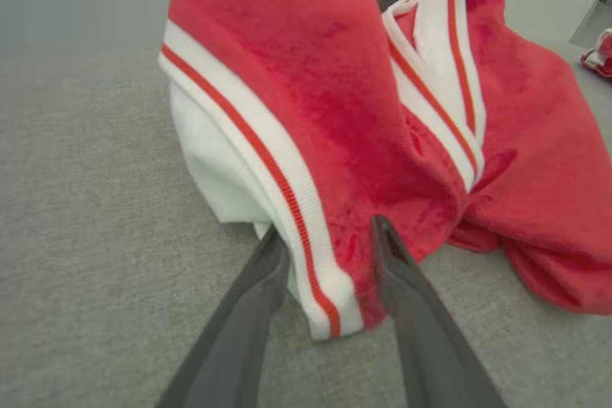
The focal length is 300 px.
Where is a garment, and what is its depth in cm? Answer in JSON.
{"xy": [356, 114], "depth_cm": 9.9}
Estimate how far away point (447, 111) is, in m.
0.11
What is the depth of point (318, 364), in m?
0.10
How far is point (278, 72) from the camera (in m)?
0.10
